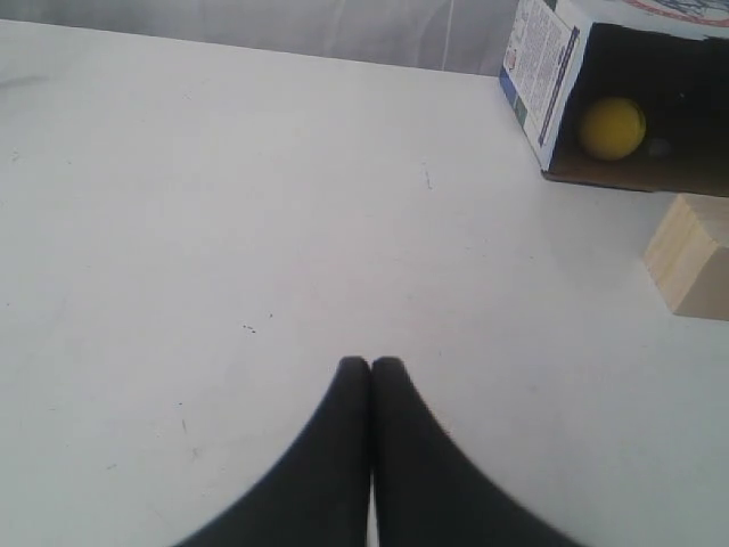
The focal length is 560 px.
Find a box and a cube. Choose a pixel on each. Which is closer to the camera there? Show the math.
Box: at (545, 68), depth: about 50.1 cm
Cube: at (690, 253), depth: about 36.5 cm
Comparison: 36.5 < 50.1
Answer: cube
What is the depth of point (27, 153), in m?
0.436
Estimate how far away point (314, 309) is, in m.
0.337
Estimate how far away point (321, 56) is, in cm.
72.2
